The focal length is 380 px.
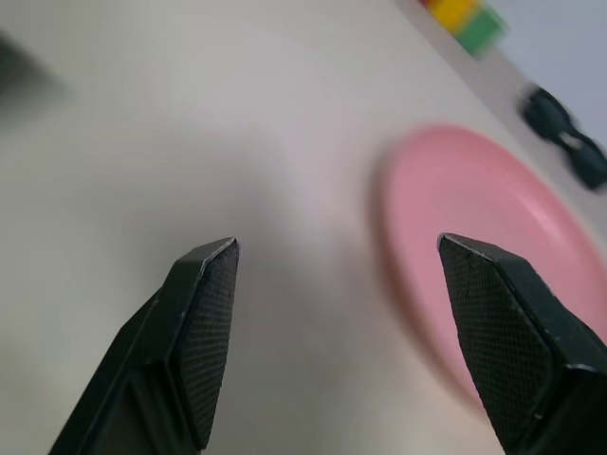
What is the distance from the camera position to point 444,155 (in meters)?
0.253

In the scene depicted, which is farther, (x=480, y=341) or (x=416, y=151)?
(x=416, y=151)

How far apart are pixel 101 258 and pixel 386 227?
130 mm

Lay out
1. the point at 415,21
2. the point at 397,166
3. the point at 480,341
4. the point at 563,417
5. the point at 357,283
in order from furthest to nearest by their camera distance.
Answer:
the point at 415,21 → the point at 397,166 → the point at 357,283 → the point at 480,341 → the point at 563,417

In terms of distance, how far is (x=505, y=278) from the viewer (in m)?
0.071

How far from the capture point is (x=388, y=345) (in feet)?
0.515

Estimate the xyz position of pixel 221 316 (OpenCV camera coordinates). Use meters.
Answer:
(-0.017, 0.020, 0.083)

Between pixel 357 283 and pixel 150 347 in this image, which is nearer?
pixel 150 347

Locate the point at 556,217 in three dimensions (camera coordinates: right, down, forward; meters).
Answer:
(0.188, -0.007, 0.272)

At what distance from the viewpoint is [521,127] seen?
414 mm

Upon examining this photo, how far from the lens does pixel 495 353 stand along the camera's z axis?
7.3cm

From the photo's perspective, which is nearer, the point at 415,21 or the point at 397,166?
the point at 397,166

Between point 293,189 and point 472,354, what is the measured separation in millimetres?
112

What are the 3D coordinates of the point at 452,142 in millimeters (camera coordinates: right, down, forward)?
(107, -59, 261)

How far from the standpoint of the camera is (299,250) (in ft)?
0.522

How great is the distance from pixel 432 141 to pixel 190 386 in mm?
227

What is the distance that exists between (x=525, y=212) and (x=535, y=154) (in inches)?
6.16

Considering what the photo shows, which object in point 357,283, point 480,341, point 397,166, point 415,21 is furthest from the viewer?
point 415,21

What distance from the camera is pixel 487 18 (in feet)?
1.368

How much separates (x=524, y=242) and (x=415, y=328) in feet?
0.481

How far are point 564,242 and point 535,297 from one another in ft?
0.819

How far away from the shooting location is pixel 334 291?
0.517 feet

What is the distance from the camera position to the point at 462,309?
0.294 feet
